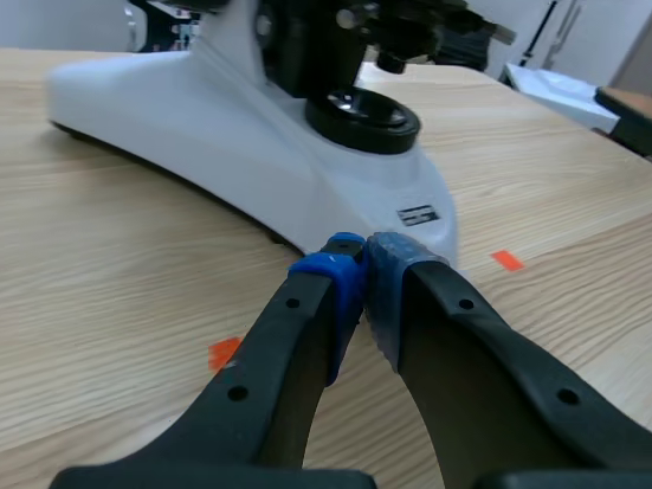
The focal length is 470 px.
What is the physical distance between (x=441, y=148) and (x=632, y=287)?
0.698 ft

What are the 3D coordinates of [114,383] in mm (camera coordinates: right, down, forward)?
(-85, 55, 183)

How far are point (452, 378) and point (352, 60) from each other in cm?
22.5

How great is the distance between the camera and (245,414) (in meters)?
0.06

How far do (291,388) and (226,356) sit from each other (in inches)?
5.45

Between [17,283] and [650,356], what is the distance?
0.35 metres

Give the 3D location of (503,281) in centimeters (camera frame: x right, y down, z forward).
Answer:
(11.8, 2.4, 30.8)

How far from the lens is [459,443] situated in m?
0.09

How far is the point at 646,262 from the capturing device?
1.250 ft

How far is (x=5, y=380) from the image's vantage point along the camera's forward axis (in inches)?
6.83

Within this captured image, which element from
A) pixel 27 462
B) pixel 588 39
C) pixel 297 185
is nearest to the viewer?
pixel 27 462

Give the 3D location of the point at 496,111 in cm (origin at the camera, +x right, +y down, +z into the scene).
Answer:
(22.8, -17.7, 62.6)

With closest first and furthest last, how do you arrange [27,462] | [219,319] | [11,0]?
[27,462] → [219,319] → [11,0]

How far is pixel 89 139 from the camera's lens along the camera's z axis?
326 millimetres

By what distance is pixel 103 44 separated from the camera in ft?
4.31

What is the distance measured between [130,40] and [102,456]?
4.477 ft

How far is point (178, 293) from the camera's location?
230mm

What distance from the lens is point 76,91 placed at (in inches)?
11.51

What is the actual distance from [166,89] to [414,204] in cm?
17.0

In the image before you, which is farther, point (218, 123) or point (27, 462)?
point (218, 123)

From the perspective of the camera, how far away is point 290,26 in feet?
0.82

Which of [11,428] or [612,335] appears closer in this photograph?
[11,428]

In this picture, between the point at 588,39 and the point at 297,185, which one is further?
the point at 588,39
